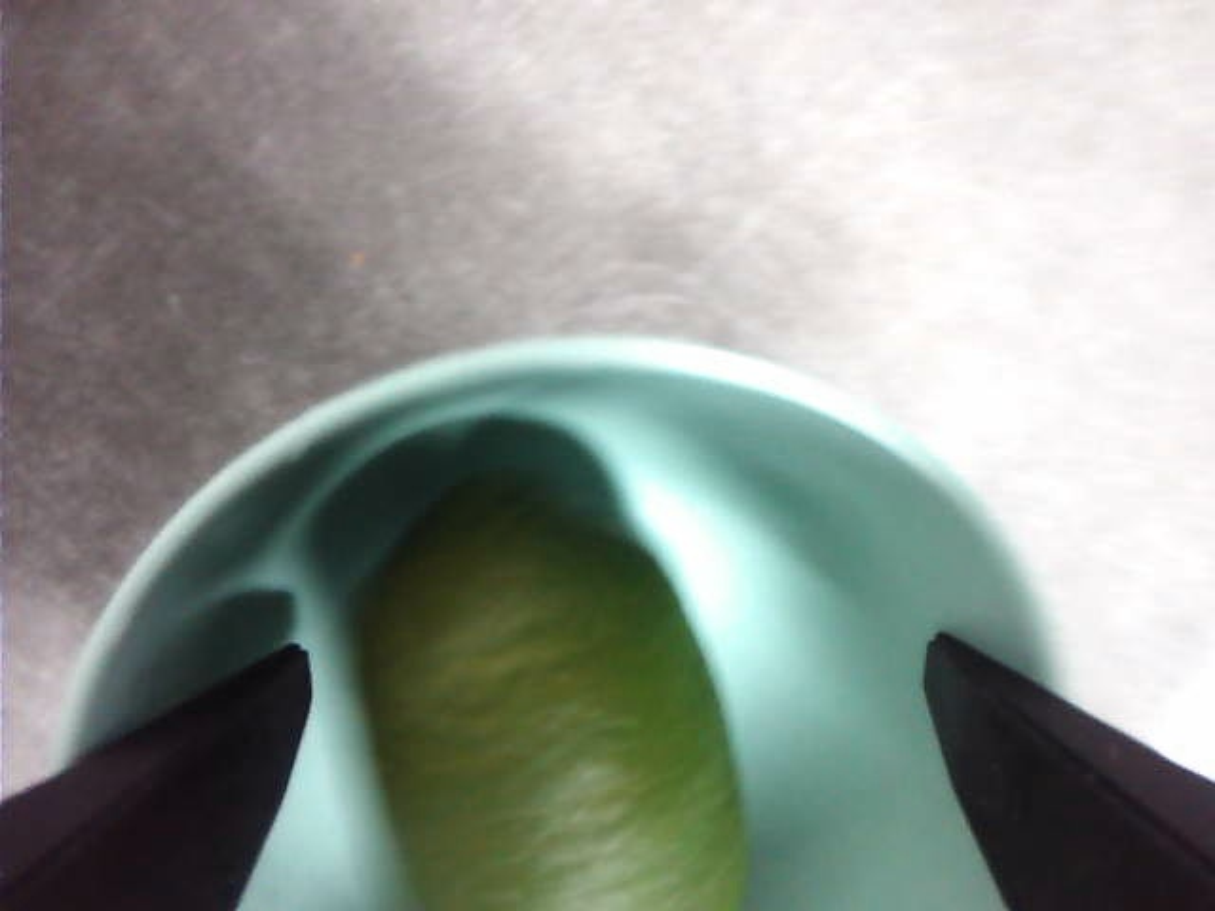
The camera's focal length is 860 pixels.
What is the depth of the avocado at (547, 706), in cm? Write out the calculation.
Actual size ≈ 4.7 cm
Endpoints: (371, 730), (711, 684)
Size in the image = sqrt((711 - 371)^2 + (730 - 684)^2) = 343 px
Distance = focal length * actual size / size in the image = 860 * 4.7 / 343 = 11.8 cm
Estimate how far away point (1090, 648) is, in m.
0.181
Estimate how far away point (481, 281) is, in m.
0.146
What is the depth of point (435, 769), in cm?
11.2
